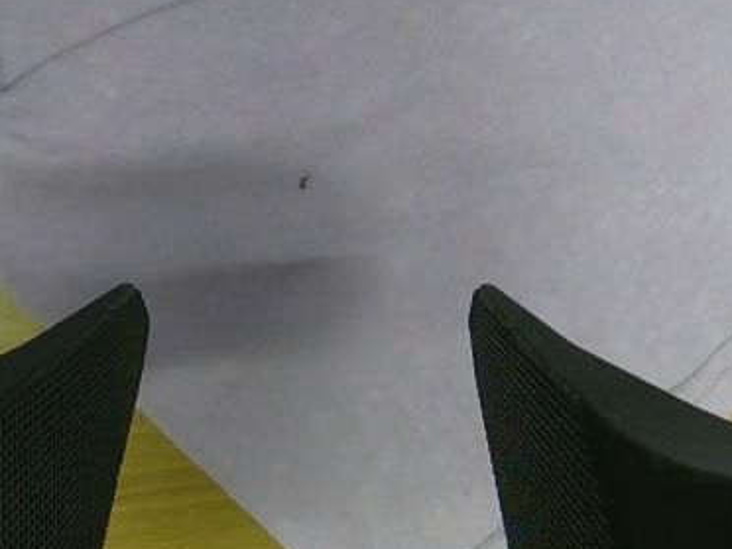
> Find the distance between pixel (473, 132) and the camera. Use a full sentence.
The range from the camera to pixel (473, 132) is 17.5 cm.
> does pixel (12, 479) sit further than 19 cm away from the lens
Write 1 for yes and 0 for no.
0
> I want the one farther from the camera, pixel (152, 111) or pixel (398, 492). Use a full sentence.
Of pixel (152, 111) and pixel (398, 492), the camera is farther from pixel (398, 492).
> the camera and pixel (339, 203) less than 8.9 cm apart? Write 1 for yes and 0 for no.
0
